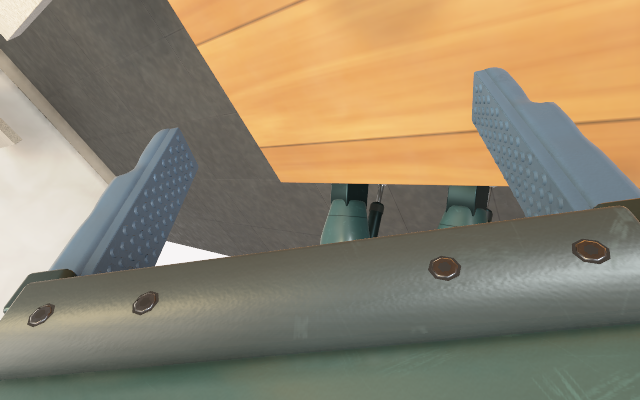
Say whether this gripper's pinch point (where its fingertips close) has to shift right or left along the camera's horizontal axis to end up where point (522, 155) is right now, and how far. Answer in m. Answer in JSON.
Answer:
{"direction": "right", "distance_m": 0.052}

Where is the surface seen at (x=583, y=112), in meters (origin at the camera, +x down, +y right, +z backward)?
(-0.055, 0.165, -0.242)

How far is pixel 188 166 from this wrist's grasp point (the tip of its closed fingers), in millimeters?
56

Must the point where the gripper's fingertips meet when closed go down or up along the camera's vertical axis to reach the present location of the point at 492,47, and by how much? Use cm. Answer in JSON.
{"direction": "up", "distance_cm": 6.7}

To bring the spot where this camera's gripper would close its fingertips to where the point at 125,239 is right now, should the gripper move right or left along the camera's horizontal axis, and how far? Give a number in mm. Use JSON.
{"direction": "left", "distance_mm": 57}

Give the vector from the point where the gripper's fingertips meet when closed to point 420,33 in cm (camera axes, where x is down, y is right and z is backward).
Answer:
(-8.4, 6.7, -11.3)

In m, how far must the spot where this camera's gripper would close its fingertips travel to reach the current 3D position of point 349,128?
0.216

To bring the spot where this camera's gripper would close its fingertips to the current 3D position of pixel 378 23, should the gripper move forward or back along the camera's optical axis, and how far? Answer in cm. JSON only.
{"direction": "forward", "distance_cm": 12.4}

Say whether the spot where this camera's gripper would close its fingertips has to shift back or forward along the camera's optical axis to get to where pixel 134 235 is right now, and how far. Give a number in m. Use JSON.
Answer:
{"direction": "back", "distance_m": 0.035}

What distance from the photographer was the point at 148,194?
0.406 ft

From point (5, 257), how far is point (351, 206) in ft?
10.306

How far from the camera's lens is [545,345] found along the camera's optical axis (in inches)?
1.86

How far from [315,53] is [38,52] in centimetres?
291.1

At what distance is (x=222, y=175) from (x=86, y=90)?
1093 mm

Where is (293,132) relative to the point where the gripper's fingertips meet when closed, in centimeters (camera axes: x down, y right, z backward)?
(-4.2, -2.9, -26.0)

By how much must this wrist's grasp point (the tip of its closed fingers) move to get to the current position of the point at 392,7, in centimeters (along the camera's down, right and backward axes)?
(-10.0, 4.8, -11.1)

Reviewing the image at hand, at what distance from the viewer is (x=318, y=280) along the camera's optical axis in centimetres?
6.3

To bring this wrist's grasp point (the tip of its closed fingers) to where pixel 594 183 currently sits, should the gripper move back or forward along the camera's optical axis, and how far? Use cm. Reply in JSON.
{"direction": "back", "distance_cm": 6.7}

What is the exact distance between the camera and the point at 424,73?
0.282m

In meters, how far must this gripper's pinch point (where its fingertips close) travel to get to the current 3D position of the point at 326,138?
0.240
